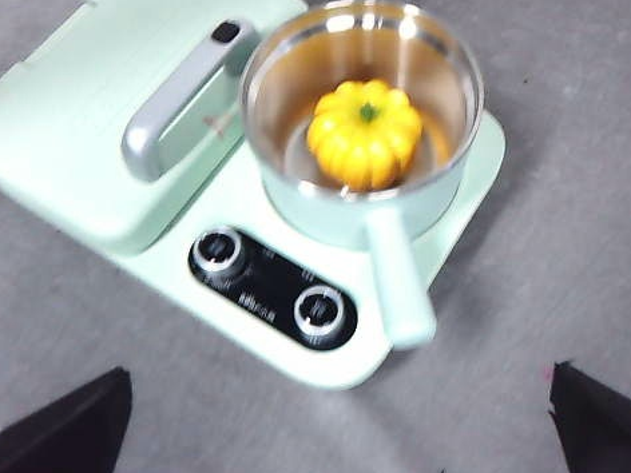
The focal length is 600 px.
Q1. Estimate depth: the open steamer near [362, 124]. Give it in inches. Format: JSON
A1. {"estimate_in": 16.1}

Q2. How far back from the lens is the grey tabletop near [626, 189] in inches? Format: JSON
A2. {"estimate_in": 19.7}

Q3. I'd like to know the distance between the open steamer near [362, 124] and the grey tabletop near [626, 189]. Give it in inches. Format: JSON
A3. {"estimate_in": 9.8}

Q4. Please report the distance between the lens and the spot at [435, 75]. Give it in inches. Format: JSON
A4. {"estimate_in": 15.8}

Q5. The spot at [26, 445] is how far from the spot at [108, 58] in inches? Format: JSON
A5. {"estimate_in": 17.2}

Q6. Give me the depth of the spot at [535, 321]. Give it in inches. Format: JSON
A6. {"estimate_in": 18.1}

